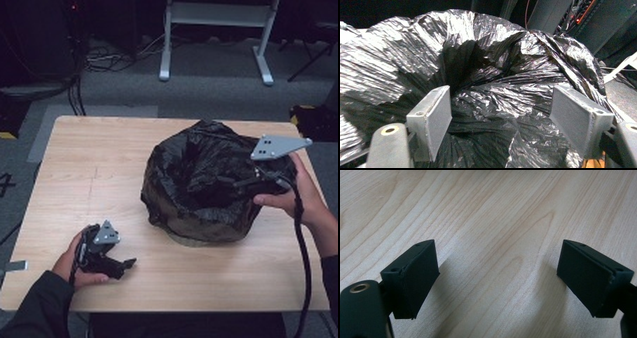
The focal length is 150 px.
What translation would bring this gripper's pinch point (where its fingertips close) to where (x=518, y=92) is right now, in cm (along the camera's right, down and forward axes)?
(2.6, 0.3, 6.0)

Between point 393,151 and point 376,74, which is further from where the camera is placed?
point 376,74

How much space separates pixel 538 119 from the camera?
0.510 ft

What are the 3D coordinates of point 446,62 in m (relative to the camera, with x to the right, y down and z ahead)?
(-0.049, -0.025, 0.179)

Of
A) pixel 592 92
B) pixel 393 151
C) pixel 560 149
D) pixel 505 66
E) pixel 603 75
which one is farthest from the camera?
pixel 603 75

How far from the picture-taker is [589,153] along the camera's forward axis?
0.069m

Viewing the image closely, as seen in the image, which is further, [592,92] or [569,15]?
[569,15]

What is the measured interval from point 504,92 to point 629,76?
2.105 m

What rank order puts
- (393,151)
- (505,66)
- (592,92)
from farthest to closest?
(505,66), (592,92), (393,151)

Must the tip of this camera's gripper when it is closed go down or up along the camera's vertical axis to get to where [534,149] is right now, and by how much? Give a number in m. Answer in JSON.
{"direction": "down", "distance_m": 0.049}

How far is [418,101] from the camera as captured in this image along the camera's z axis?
6.29 inches

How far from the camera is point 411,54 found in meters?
0.145

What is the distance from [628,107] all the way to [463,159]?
6.229ft

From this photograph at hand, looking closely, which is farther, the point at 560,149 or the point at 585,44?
the point at 585,44

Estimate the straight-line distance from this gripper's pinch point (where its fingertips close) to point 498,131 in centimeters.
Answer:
3.6

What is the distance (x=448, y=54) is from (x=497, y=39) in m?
0.059

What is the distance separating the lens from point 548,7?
146.5 centimetres

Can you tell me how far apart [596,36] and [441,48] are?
1869 millimetres

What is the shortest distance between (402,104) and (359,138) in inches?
2.01

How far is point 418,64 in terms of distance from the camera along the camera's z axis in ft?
0.493

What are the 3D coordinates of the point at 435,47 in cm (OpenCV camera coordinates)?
(-5.5, -3.8, 15.8)

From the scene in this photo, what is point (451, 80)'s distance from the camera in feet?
0.680

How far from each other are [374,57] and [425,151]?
0.103m

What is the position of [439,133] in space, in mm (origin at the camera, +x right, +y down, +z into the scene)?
(-25, 26, 80)

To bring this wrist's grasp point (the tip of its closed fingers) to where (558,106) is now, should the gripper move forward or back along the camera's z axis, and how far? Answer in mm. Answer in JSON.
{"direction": "back", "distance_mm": 22}

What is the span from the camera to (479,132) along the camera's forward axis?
0.147 meters

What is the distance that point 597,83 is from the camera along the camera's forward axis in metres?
0.146
